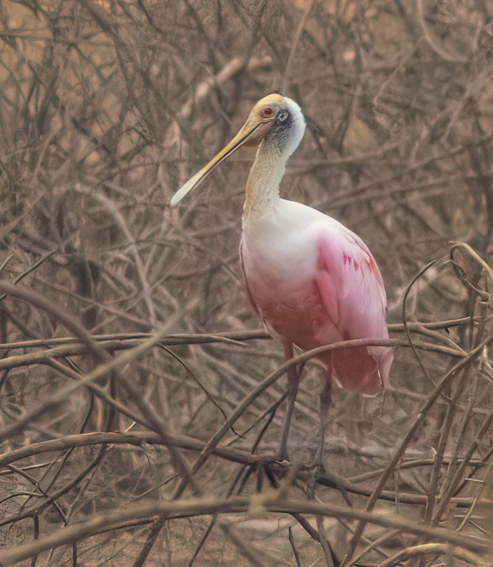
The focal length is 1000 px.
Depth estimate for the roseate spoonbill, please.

About 138 centimetres

